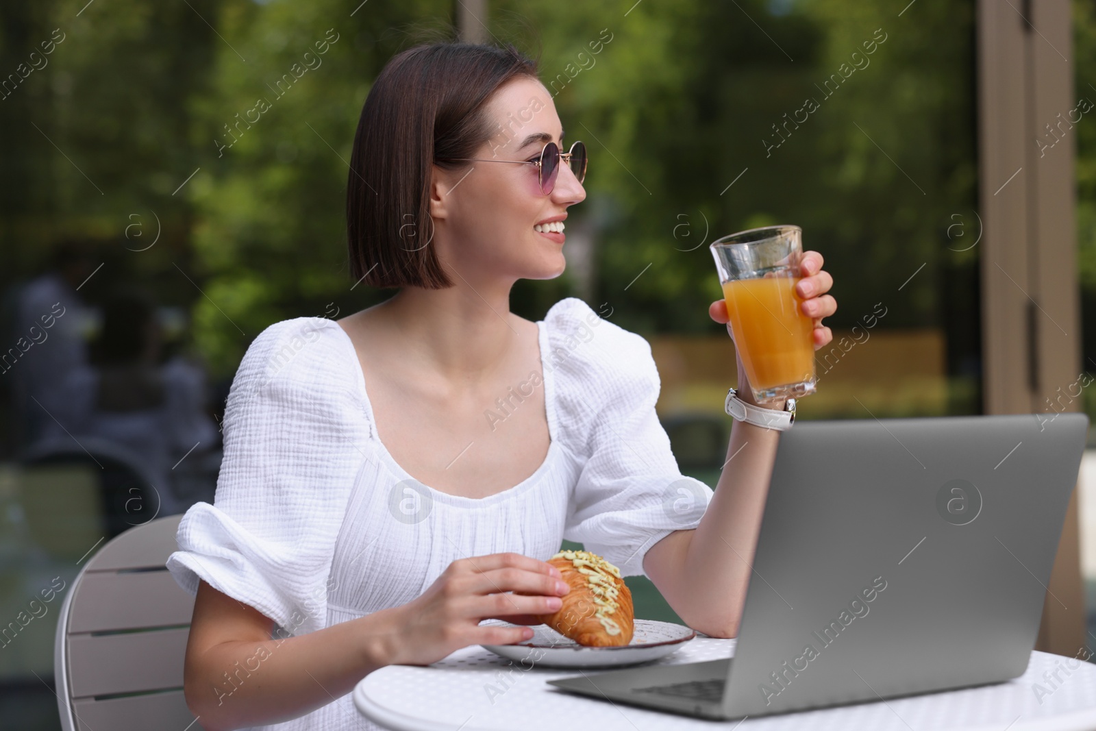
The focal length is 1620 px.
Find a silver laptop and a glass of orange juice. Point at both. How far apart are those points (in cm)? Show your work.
Silver laptop: at (886, 566), depth: about 109.3 cm
Glass of orange juice: at (768, 309), depth: about 135.6 cm
Offset across the image: about 18.8 cm
Depth offset = 135.6 - 109.3 = 26.3 cm
Total distance = sqrt(offset across the image^2 + depth offset^2) = sqrt(18.8^2 + 26.3^2) = 32.3 cm
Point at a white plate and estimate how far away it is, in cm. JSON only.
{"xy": [586, 657], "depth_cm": 125.5}
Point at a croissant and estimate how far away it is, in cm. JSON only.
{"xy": [592, 602], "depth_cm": 128.5}
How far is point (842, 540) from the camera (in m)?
1.075
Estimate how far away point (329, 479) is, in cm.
147.4
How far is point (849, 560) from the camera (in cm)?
108.1
